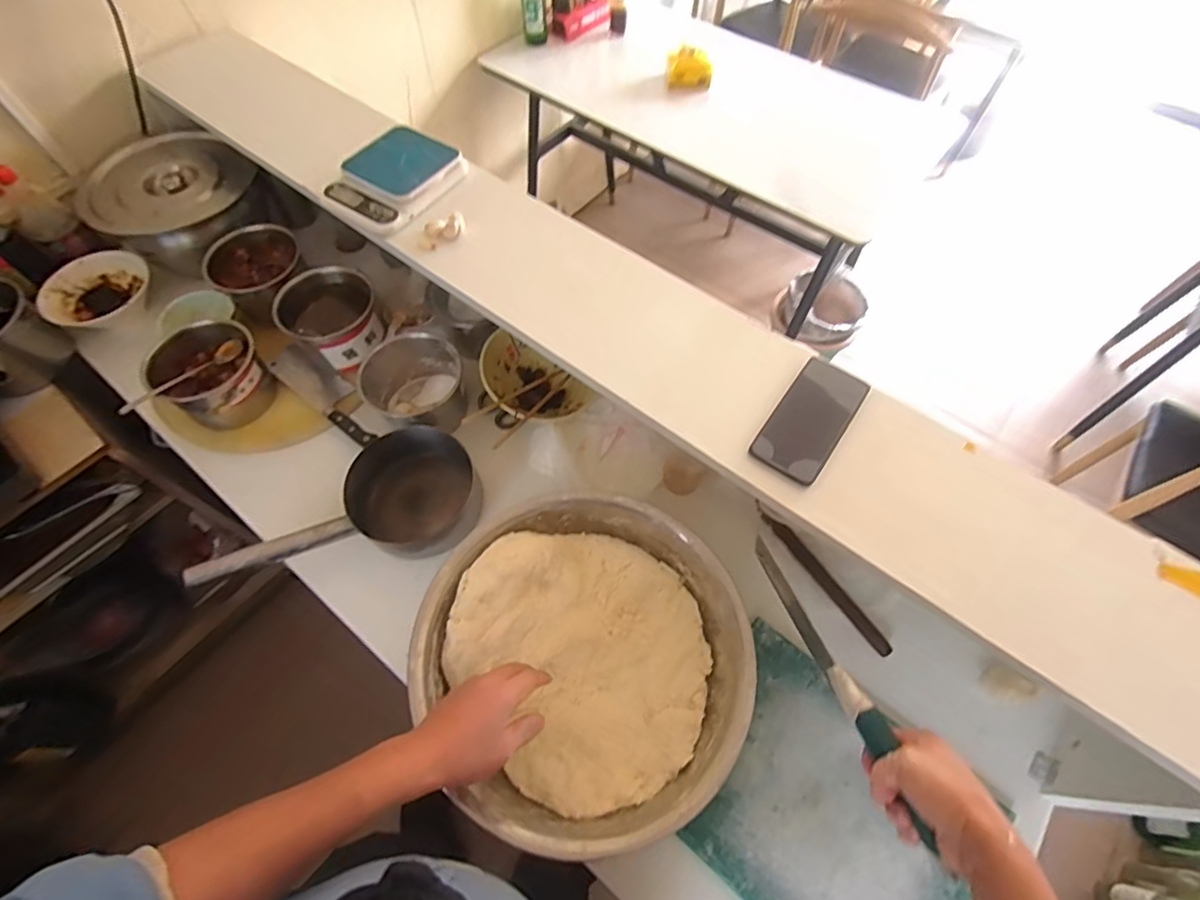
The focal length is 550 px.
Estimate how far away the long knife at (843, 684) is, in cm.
55.1
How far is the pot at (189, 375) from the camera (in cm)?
88.1
